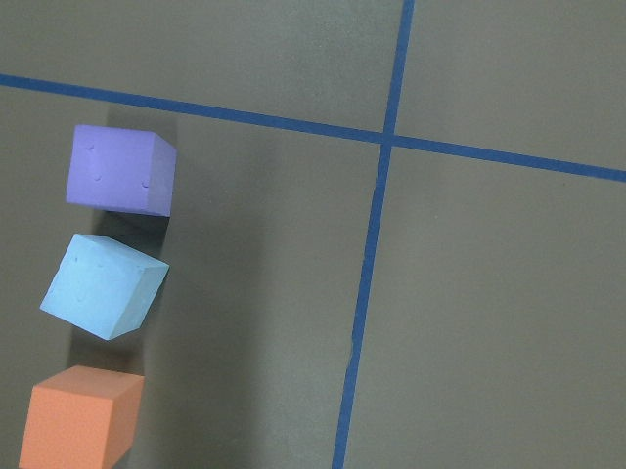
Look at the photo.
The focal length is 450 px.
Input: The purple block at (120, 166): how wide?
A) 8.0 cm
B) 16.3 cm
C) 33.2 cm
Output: A
